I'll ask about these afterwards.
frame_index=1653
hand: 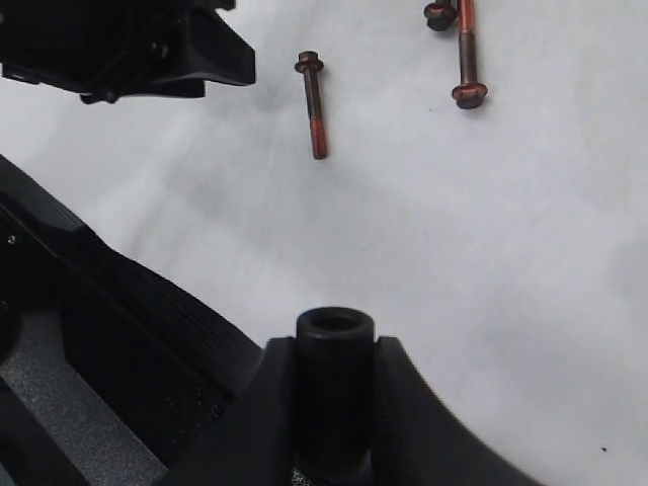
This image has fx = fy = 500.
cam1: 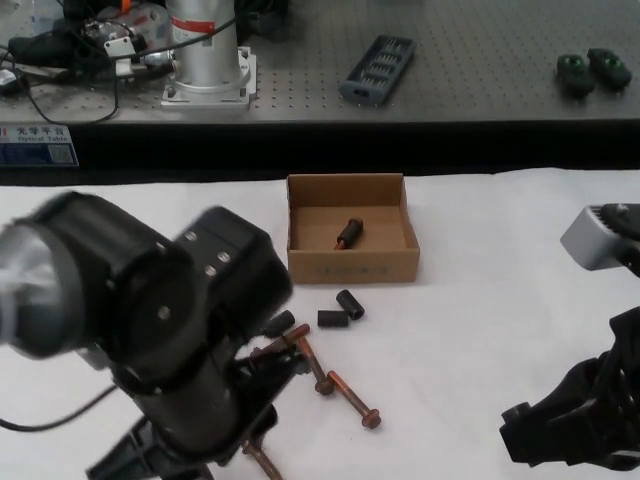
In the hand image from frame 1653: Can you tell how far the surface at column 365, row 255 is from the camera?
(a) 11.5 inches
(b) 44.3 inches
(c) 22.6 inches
(a) 11.5 inches
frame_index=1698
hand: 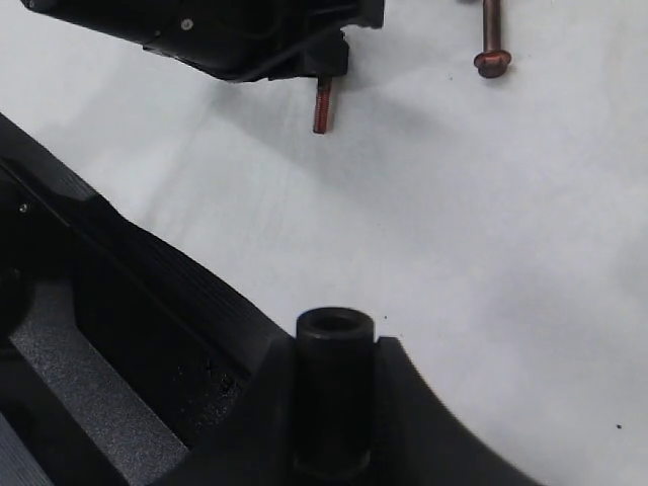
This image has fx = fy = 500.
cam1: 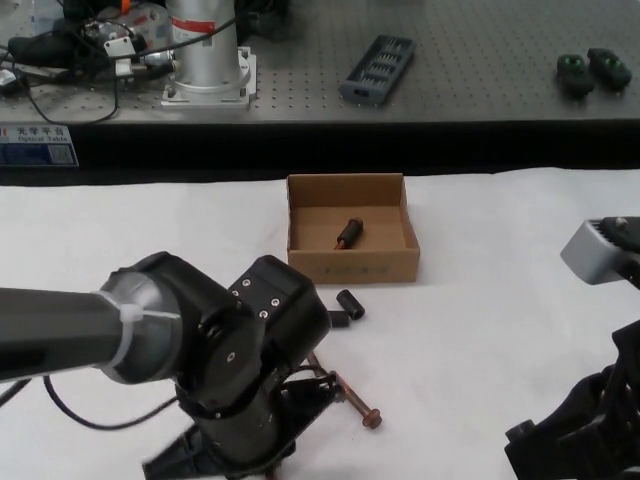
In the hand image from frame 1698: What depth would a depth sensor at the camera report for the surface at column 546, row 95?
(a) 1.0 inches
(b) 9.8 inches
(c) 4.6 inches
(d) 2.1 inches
(b) 9.8 inches
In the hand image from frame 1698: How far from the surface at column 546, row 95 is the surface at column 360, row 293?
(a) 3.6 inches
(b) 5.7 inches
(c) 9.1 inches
(b) 5.7 inches
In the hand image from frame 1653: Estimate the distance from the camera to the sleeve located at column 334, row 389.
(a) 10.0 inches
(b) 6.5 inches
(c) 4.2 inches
(c) 4.2 inches
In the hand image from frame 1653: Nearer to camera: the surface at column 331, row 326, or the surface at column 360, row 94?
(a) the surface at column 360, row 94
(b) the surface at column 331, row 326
(b) the surface at column 331, row 326
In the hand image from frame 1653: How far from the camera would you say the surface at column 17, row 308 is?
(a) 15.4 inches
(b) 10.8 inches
(a) 15.4 inches
